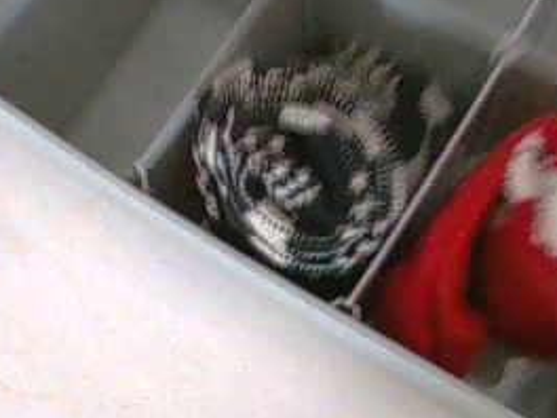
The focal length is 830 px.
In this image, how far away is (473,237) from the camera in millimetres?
198

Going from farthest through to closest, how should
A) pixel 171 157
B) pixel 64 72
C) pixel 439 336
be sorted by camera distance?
pixel 64 72, pixel 171 157, pixel 439 336

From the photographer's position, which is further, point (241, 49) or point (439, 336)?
point (241, 49)

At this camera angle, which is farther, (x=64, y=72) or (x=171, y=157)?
(x=64, y=72)

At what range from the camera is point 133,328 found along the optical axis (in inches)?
10.92

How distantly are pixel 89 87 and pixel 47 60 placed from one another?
3.1 centimetres

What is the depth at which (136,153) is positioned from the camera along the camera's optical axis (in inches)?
11.40

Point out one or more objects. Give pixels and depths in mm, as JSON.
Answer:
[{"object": "red sock", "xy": [555, 239], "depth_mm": 178}, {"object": "black-and-white striped sock", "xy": [313, 161], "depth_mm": 197}]

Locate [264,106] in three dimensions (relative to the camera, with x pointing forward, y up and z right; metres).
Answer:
(0.205, 0.025, -0.004)

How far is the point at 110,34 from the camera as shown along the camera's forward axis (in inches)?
11.08

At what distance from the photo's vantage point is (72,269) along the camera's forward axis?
0.934 feet

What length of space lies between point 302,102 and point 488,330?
2.86 inches

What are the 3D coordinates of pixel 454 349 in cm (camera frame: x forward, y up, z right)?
(19.4, -3.2, 4.0)

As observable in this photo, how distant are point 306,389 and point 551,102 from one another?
11.7 cm

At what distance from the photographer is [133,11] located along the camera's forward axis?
0.287 meters

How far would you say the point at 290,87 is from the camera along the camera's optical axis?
8.17 inches

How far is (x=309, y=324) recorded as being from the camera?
27.3 cm

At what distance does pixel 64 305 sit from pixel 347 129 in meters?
0.131
